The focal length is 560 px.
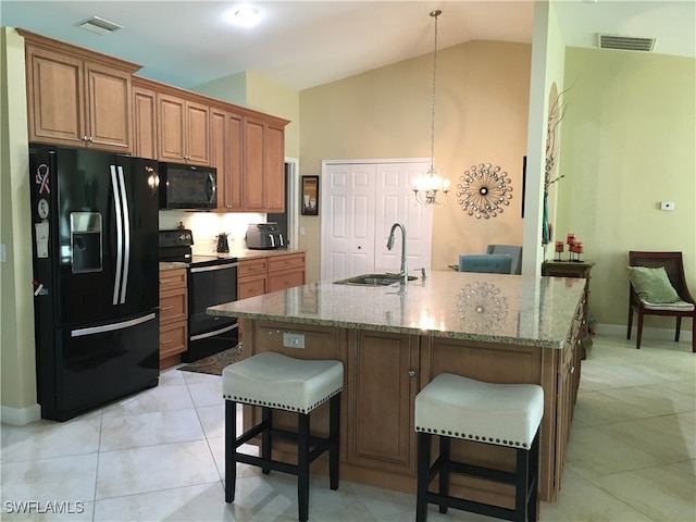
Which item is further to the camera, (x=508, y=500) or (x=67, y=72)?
(x=67, y=72)

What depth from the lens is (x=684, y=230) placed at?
6.18 meters

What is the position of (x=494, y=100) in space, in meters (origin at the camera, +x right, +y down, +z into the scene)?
(1.75, -1.92, 6.73)

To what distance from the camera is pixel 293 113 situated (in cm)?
752

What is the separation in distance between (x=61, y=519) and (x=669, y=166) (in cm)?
643

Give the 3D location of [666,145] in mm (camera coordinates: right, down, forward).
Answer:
(3495, -1272, 6176)

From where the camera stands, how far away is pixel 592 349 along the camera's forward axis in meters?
5.68

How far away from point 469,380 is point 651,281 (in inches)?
174

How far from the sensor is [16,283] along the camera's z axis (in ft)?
11.3

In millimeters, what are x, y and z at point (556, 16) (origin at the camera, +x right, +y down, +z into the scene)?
(1933, -2267, 5219)

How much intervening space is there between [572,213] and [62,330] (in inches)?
214

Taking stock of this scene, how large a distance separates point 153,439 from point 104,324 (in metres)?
0.91

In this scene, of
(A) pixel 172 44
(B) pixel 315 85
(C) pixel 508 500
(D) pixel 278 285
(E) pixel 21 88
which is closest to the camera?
(C) pixel 508 500

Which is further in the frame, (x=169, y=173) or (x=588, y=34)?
(x=588, y=34)

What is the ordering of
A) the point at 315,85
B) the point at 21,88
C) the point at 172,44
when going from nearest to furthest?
the point at 21,88 < the point at 172,44 < the point at 315,85

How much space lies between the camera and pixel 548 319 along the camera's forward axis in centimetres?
250

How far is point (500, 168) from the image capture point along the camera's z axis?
6754 mm

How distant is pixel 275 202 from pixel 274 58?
1608mm

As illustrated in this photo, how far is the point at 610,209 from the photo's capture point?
641 centimetres

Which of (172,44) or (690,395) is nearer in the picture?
(690,395)

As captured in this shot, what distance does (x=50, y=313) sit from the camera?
3.49 meters

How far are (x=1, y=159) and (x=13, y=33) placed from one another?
75 cm

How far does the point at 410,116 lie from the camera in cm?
714
